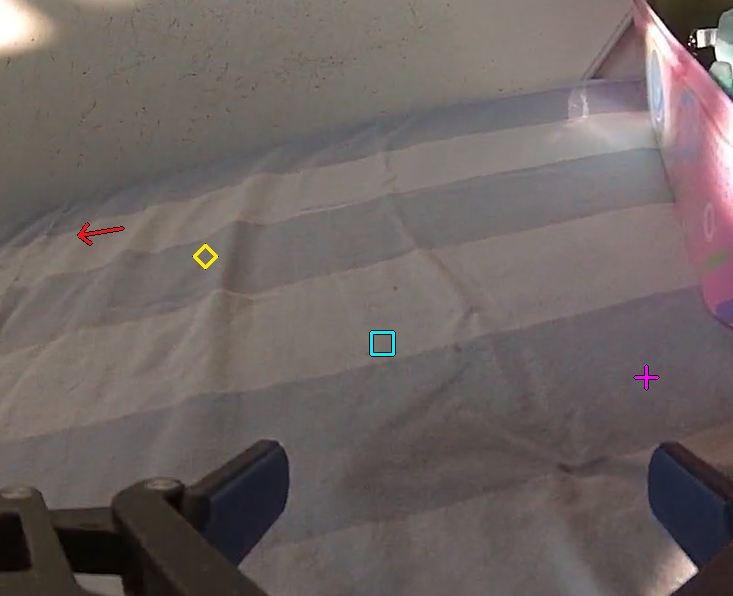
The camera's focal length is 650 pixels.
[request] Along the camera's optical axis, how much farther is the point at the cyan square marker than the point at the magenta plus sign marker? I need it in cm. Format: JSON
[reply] {"answer_cm": 3.9}
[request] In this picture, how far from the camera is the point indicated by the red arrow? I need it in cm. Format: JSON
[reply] {"answer_cm": 35.2}
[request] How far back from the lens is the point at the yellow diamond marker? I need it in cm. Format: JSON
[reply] {"answer_cm": 29.6}
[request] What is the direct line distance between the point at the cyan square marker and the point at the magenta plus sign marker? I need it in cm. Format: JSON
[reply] {"answer_cm": 8.7}
